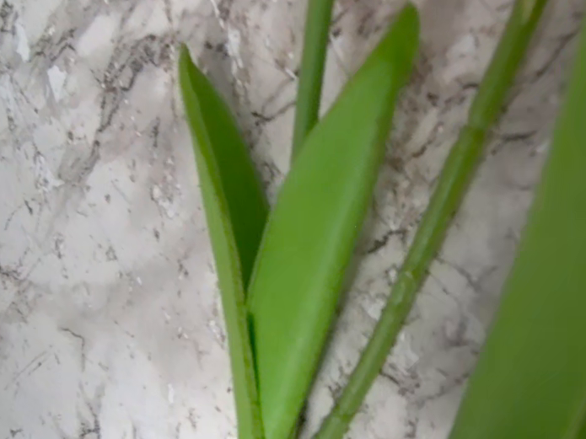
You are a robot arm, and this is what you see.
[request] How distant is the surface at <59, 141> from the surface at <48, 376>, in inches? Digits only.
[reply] 3.4
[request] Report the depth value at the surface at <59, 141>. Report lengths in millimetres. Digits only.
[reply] 205
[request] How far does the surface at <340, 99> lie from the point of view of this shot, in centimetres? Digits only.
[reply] 10.2
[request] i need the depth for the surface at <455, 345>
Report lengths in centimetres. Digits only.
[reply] 10.8
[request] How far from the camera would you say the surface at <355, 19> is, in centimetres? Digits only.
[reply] 11.6
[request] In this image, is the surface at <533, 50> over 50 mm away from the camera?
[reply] Yes
